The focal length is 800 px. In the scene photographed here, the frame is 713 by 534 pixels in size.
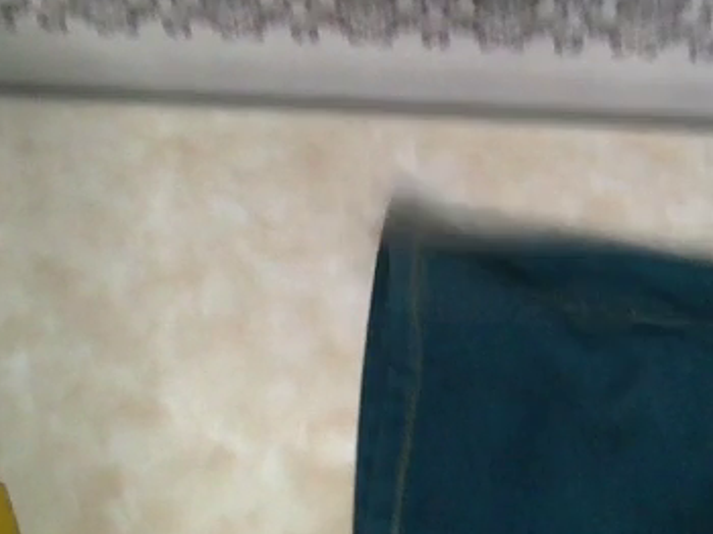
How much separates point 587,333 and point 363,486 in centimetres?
11.5

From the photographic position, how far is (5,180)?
0.404 m

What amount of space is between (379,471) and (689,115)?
0.222 metres

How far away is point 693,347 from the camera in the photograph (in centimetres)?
33.6

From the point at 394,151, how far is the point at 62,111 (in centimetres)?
17.1

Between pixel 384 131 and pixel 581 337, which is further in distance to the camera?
pixel 384 131

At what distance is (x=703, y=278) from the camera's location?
347mm

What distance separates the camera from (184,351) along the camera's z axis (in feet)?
1.202

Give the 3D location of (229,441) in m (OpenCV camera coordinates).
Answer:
(-0.054, 0.075, 0.352)

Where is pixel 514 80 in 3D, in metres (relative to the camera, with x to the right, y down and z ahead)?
(0.075, -0.089, 0.374)

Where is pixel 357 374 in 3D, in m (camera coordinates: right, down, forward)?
(0.001, 0.047, 0.355)

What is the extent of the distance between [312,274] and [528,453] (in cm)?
12.4

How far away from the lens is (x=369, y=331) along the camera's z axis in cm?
35.8

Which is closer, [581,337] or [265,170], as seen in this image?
[581,337]

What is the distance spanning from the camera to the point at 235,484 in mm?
346

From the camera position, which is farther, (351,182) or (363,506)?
(351,182)

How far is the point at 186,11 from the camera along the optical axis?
1.177 feet

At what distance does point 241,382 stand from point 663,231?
203mm

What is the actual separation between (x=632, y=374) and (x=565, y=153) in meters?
0.110

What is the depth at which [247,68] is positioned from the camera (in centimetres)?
39.1

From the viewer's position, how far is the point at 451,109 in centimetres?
39.1
